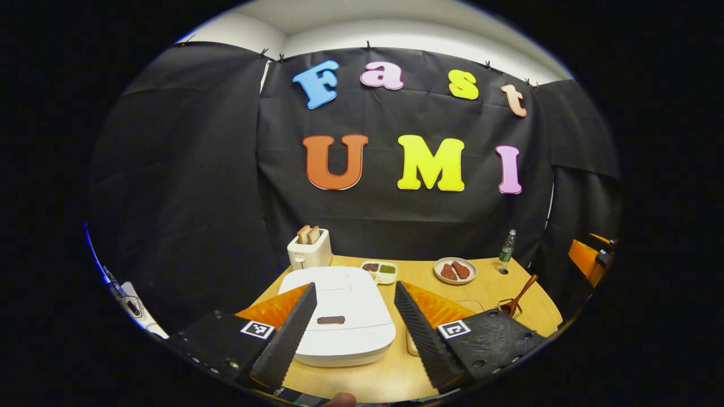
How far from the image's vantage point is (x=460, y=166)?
756 mm

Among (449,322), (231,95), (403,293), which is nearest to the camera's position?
(449,322)

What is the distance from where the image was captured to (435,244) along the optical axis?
2.745ft

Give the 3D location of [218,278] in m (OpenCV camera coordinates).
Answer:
(-0.662, 0.378, 0.573)

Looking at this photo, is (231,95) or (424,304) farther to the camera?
(231,95)

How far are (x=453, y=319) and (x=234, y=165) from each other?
905 millimetres

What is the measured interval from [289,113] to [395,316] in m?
1.070

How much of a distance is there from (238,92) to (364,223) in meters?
1.002

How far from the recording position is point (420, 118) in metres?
0.733

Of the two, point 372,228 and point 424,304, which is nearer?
point 424,304

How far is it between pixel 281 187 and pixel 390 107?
698mm

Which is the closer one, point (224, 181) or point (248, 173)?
point (224, 181)

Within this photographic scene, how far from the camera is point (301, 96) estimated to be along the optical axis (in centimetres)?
73.4

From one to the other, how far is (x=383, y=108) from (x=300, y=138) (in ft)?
1.423

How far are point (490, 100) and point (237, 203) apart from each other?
143.7cm

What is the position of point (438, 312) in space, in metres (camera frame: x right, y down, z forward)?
(0.046, 0.073, 0.084)

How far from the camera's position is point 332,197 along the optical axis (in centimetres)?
83.8

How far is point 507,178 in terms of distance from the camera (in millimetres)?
696

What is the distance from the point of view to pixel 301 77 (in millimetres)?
699

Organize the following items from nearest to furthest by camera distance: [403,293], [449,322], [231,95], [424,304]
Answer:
1. [449,322]
2. [424,304]
3. [403,293]
4. [231,95]

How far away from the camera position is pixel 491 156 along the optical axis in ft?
2.337

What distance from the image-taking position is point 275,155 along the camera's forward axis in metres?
0.792

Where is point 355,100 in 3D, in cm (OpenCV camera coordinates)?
(-3.1, -59.1, 74.4)
